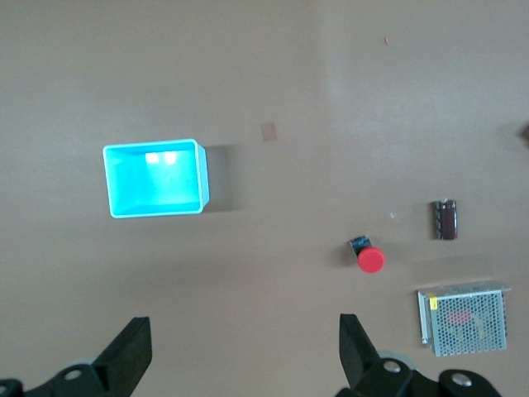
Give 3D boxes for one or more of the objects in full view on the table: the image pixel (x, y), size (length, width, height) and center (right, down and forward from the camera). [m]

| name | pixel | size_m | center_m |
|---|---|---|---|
| black cylindrical capacitor | [446, 227] | [0.061, 0.029, 0.026] | [0.288, 0.032, 0.506] |
| metal power supply | [463, 318] | [0.131, 0.106, 0.038] | [0.323, 0.193, 0.515] |
| blue plastic bin | [170, 177] | [0.152, 0.113, 0.064] | [-0.163, -0.032, 0.516] |

